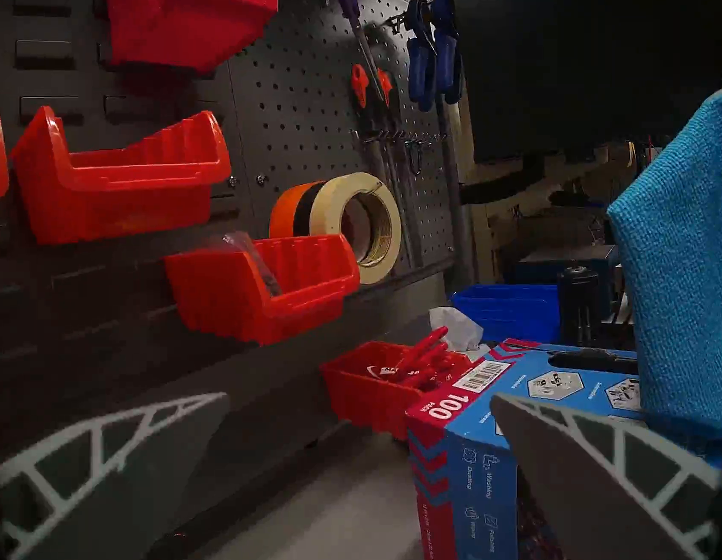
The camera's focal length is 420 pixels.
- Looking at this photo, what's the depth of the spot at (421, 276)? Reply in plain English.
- Roughly 0.727 meters from the viewpoint.
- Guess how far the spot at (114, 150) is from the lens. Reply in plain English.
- That's 0.330 meters.
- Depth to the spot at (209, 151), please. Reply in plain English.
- Maybe 0.262 meters.
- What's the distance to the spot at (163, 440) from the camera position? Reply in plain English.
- Roughly 0.082 meters.
